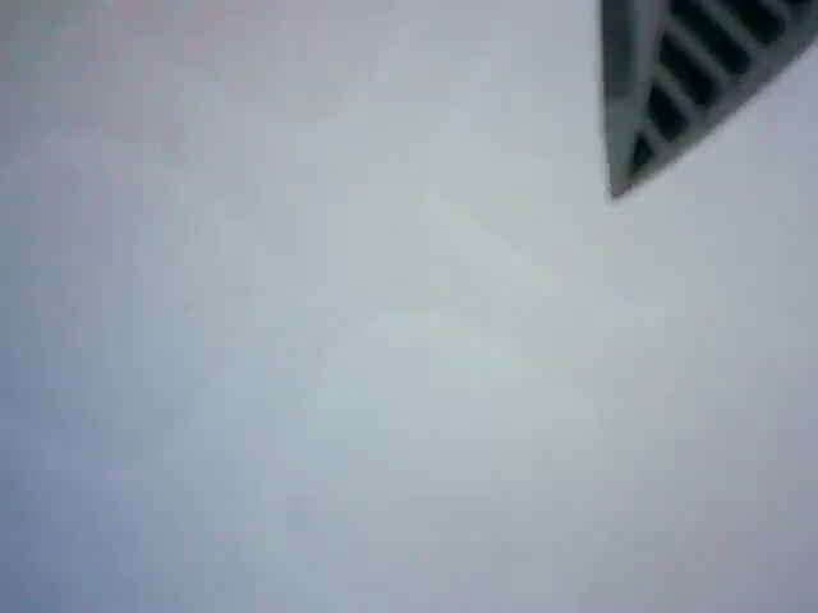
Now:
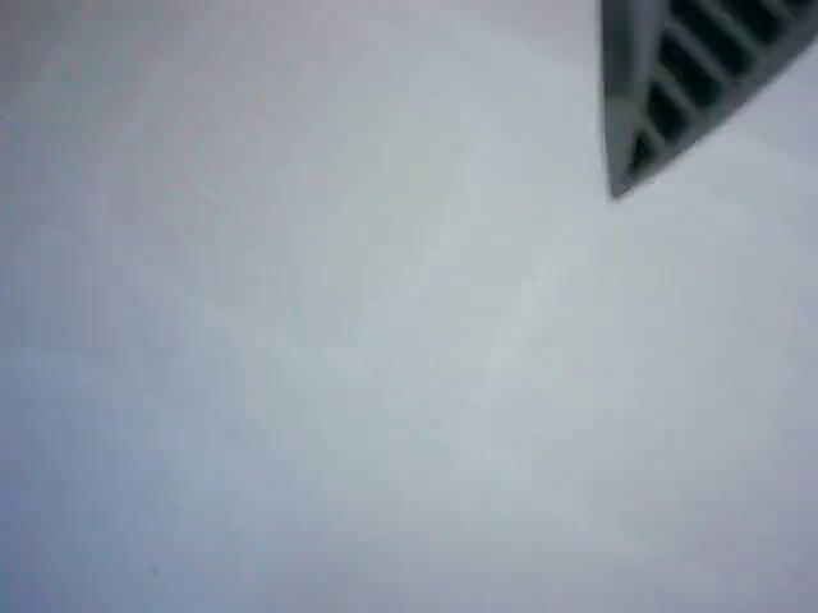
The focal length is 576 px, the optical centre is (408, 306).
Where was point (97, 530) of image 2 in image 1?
out of view
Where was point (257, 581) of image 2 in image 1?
out of view
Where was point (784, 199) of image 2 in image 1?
[746, 322]
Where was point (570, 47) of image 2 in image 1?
[555, 211]
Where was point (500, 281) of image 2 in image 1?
[512, 396]
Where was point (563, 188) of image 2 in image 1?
[558, 317]
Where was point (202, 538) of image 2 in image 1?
out of view
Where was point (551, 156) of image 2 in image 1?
[547, 292]
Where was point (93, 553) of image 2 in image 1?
out of view
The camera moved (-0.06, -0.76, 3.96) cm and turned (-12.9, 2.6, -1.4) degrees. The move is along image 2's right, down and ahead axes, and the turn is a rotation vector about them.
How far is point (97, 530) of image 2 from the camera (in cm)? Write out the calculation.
In image 1: out of view, so can't triangulate
Depth ≈ 21.7 cm
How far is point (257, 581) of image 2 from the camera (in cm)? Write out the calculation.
In image 1: out of view, so can't triangulate
Depth ≈ 22.0 cm
